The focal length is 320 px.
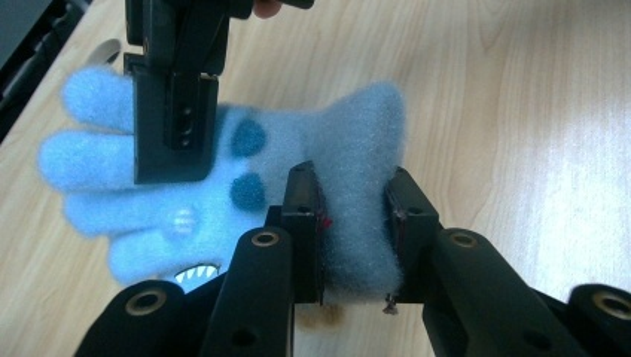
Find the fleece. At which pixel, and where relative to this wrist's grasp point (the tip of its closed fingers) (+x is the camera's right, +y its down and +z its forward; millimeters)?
(356, 223), offset (0, 3, -35)

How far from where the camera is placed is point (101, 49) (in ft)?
1.22

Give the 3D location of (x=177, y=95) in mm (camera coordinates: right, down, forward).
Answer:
(-43, -26, 99)

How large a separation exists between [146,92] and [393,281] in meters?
0.09

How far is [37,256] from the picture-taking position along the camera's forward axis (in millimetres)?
274

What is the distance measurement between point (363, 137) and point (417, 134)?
0.13m

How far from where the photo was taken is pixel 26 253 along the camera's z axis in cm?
28.0

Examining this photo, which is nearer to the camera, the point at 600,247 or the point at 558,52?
the point at 600,247

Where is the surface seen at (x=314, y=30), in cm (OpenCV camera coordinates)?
(-0.1, -12.6, 27.3)

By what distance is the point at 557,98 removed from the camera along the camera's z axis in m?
0.19

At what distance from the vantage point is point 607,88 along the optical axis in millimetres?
184

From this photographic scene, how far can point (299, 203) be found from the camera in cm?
7.5

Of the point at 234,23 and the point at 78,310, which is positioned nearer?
the point at 78,310

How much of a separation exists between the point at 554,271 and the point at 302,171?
0.15 metres

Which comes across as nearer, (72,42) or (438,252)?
(438,252)

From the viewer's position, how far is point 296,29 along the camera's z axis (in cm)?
28.0

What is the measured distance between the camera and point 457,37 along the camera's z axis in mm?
227

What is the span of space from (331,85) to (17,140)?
1.178ft
